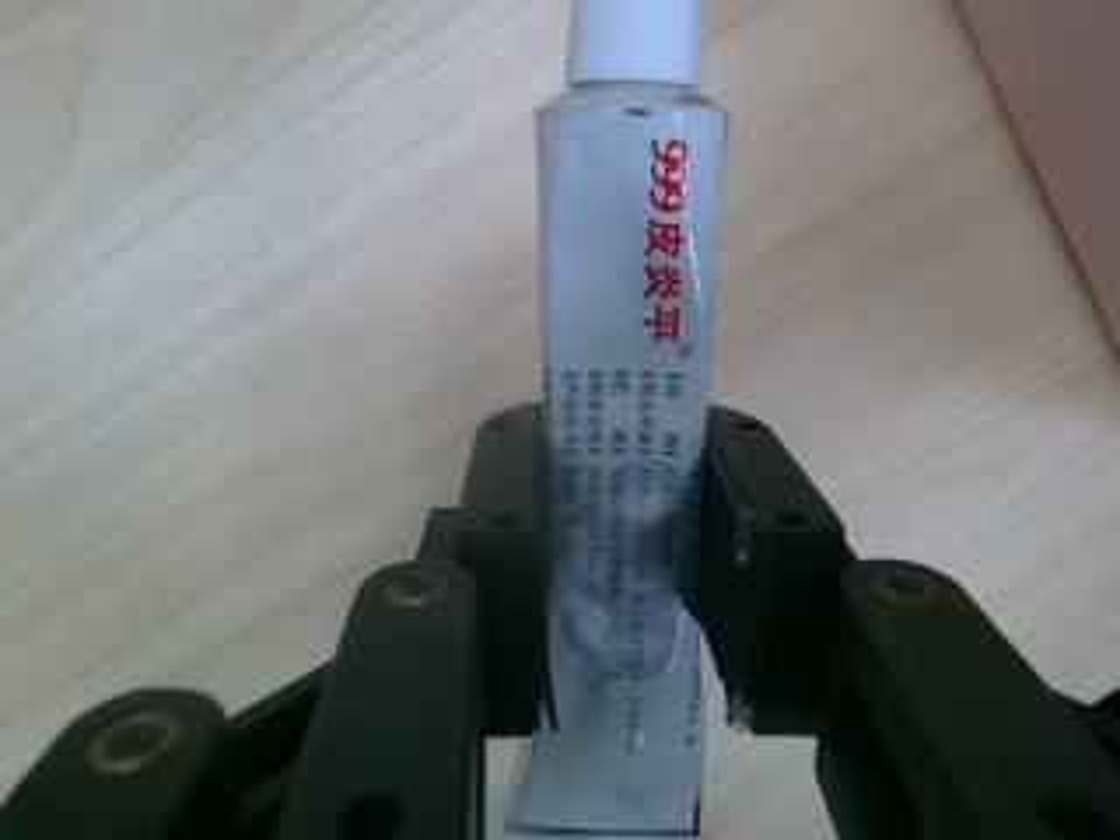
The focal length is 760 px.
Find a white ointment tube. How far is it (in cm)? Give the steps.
Pixel: (621, 351)
Opposite edges: (544, 413), (705, 418)
Size in pixels = √((705 - 544)² + (418 - 413)²) = 161 px
Physical size ≈ 2.0 cm
Depth = focal length · physical size / size in pixels = 760 · 2.0 / 161 = 9.4 cm
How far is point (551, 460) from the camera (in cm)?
9.6
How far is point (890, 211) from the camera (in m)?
0.17
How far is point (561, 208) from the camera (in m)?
0.09
